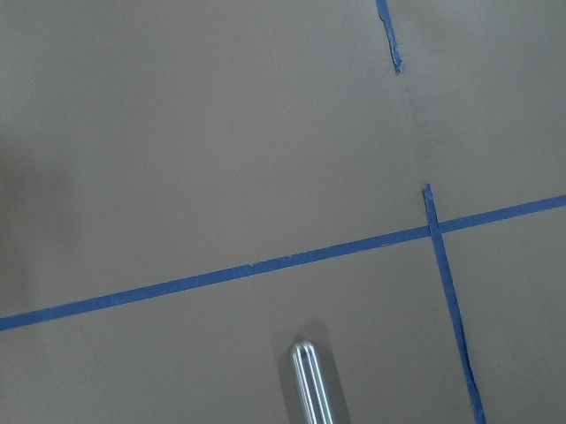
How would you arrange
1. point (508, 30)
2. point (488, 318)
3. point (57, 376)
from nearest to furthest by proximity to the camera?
point (57, 376)
point (488, 318)
point (508, 30)

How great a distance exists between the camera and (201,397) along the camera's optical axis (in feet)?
1.10

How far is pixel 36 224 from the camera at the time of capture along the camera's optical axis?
0.34m

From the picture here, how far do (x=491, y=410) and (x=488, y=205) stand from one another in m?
0.18

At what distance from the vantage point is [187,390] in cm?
33.6

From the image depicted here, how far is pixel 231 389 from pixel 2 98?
12.17 inches

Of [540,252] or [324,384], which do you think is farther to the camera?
[540,252]

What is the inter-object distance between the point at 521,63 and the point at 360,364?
0.32 metres

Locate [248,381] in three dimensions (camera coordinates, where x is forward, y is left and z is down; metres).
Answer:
(0.341, 0.029, 0.138)

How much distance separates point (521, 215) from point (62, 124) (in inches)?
16.18

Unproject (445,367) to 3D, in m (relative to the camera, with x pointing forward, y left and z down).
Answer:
(0.356, -0.140, 0.133)

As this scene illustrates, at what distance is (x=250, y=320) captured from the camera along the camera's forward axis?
345mm

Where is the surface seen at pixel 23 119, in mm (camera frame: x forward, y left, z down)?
(343, 218, -79)

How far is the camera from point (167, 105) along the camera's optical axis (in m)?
0.35

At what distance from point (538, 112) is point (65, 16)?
0.44m

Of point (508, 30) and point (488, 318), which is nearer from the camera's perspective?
point (488, 318)

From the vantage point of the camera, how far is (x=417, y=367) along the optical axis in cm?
35.4

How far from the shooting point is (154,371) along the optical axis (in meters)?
0.34

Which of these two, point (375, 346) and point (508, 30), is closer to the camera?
point (375, 346)

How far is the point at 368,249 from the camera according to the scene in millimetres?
360

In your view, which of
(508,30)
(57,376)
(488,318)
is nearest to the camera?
(57,376)

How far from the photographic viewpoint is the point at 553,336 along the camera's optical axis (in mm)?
367

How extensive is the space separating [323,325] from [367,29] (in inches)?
10.61
